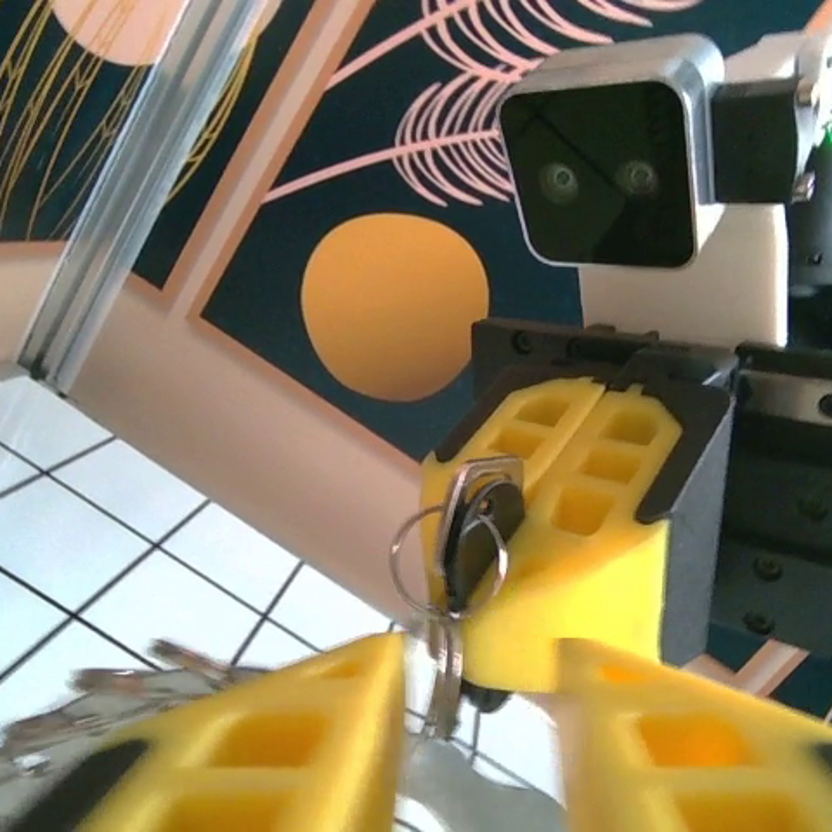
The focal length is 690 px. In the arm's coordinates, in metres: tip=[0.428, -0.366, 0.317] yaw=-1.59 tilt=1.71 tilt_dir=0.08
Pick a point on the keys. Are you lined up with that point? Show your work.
Keys: pixel (477, 529)
Where the gripper would land, going straight down: below the picture
Gap right in the picture ≈ -0.005 m
Gap up in the picture ≈ 0.024 m
Picture right, in the arm's axes = (cos(yaw), sin(yaw)) = (cos(-1.59), sin(-1.59)) = (-0.019, -1.000)
Picture up, in the arm's axes = (-sin(yaw), cos(yaw)) = (1.000, -0.019)
Move = gap right · picture right + gap up · picture up = -0.005 · (-0.019, -1.000) + 0.024 · (1.000, -0.019) = (0.024, 0.005) m
Target = tip + move = (0.428, -0.366) + (0.024, 0.005) = (0.452, -0.361) m
Distance to move = √(0.024² + 0.005²) = 0.025 m
Lined up (within 0.02 m)? 0.025 ≥ 0.02, so no
